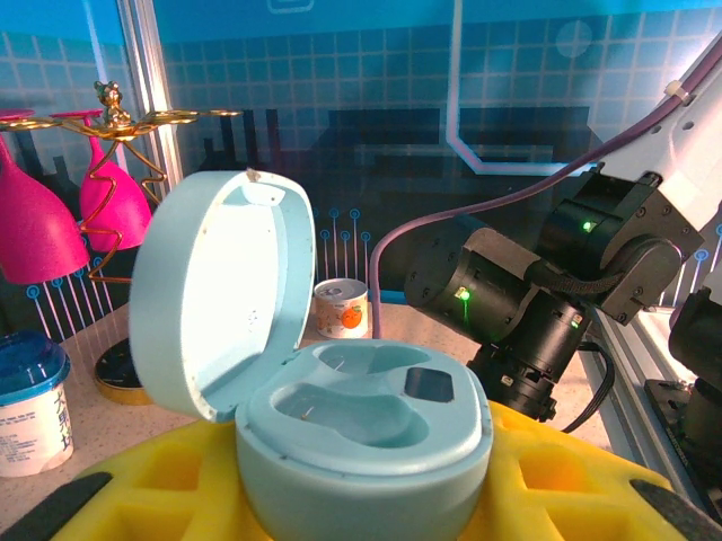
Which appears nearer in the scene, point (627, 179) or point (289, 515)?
point (289, 515)

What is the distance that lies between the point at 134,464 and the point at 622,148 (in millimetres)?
328

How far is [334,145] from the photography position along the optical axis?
0.707 m

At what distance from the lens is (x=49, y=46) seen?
22.86 inches

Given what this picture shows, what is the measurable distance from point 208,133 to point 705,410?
0.766 m

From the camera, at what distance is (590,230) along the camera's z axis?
0.907 ft

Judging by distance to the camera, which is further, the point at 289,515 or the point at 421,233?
the point at 421,233

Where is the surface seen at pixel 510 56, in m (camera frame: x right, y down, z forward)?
(0.206, -0.294, 0.601)

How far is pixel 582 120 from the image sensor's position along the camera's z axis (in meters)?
0.604

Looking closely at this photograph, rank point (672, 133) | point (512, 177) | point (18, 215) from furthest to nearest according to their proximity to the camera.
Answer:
point (512, 177)
point (18, 215)
point (672, 133)

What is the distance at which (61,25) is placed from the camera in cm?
59.4

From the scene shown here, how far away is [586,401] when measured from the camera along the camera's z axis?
1.542 feet

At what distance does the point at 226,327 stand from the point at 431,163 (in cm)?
63.6

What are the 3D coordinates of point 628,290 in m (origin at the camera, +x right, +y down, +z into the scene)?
(0.159, 0.012, 0.258)

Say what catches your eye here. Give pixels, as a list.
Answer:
- case (363,435)

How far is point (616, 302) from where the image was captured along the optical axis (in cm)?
26.3

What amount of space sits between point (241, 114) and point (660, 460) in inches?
28.45

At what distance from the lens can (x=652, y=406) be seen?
1.499ft
